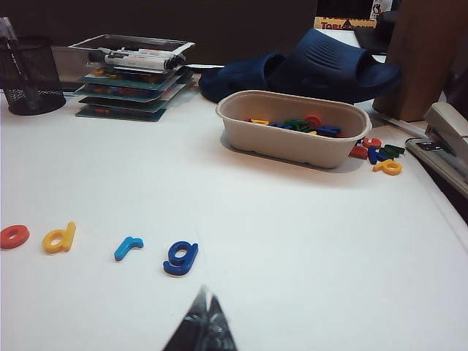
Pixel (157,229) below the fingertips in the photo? no
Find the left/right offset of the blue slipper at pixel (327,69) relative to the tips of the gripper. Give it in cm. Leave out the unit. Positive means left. -12.4
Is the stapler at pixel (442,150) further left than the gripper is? no
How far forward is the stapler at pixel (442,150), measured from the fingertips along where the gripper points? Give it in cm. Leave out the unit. 31.8
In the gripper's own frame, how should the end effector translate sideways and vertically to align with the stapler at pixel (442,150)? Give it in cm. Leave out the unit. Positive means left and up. (-26.0, -11.2)
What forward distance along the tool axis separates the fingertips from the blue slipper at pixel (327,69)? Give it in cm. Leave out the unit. 41.4
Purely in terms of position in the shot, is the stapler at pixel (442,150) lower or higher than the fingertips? higher
